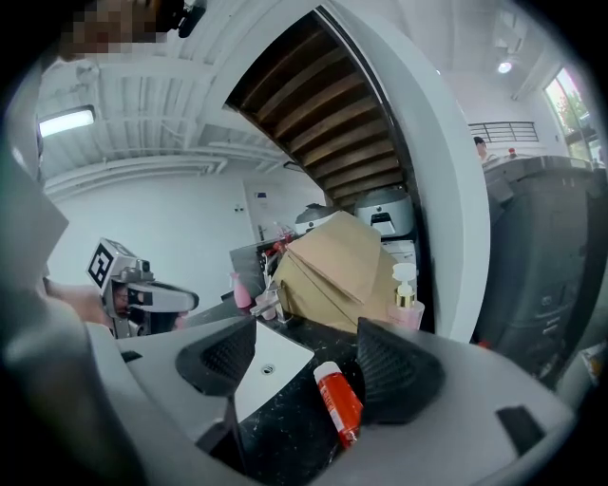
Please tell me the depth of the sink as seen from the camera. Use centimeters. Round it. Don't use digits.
forty-seven centimetres
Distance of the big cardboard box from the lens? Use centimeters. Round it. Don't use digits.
thirty-nine centimetres
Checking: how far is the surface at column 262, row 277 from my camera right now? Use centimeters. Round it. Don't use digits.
ninety-two centimetres
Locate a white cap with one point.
column 327, row 371
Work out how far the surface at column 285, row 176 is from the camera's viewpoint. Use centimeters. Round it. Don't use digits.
three hundred thirty-six centimetres
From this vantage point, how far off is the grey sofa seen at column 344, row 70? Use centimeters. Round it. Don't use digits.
not visible
